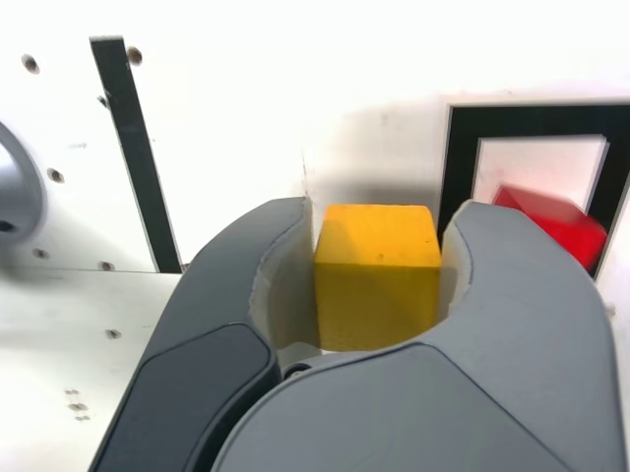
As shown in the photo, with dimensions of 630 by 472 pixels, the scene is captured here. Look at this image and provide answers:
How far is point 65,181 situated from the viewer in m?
0.249

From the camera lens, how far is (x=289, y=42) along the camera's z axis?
0.193 m

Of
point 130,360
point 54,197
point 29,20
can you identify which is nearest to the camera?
point 29,20

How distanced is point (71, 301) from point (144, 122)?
0.168 m

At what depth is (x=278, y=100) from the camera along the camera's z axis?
20.8 centimetres

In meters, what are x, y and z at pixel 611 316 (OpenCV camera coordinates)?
(0.191, 0.051, 0.242)

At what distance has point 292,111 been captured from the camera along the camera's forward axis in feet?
0.686

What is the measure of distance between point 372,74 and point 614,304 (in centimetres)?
20.6

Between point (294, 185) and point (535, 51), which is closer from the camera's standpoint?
point (535, 51)

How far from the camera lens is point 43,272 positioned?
0.290m

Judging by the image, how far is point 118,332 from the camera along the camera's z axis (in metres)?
0.310

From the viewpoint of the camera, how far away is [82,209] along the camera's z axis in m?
0.258

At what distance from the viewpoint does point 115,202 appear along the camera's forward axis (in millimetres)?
251

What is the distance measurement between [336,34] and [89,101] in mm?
147

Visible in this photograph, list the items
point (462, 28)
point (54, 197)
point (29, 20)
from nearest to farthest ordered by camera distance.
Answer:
1. point (462, 28)
2. point (29, 20)
3. point (54, 197)

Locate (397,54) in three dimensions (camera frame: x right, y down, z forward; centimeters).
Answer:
(4.2, -9.0, 18.9)

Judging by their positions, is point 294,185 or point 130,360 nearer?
point 294,185

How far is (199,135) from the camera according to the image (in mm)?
223

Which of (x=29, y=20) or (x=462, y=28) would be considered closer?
(x=462, y=28)

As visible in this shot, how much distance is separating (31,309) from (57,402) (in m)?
0.117

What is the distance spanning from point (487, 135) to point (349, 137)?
0.072 m

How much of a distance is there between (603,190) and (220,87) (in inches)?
8.49

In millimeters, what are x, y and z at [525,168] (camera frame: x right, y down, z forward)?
(116, -37, 207)
